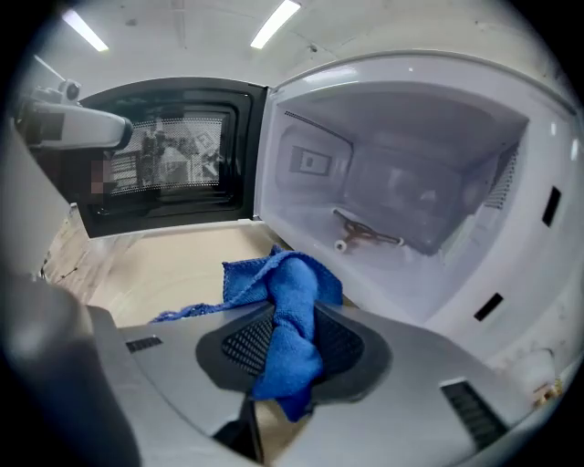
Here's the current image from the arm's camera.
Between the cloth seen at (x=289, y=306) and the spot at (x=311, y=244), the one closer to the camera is the cloth seen at (x=289, y=306).
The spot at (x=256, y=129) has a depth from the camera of 18.7 cm.
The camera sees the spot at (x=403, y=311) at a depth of 9.6 cm.
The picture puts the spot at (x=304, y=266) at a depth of 10.4 cm.
